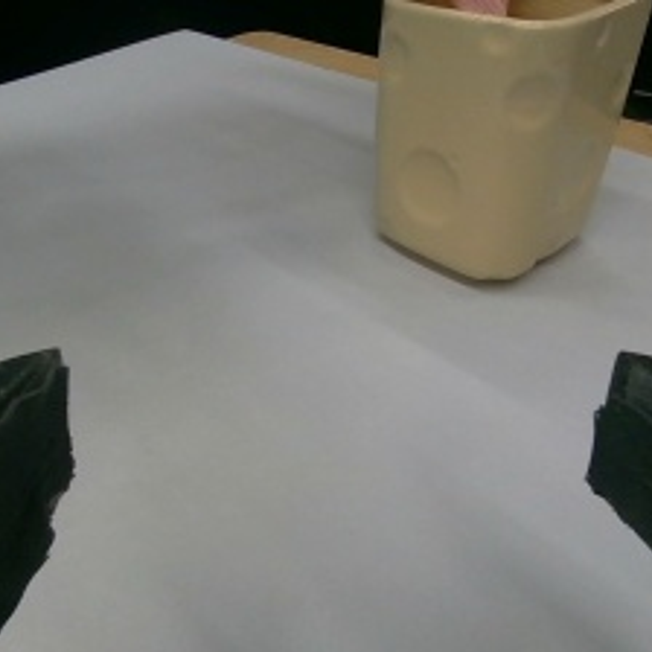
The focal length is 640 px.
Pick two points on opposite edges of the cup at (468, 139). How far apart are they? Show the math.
Actual span ≈ 9.6 cm
Opposite edges: (379, 139), (612, 139)
Span in pixels = 612 − 379 = 233 px
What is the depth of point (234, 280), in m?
0.297
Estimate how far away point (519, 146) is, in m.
0.233
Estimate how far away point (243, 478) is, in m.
0.211
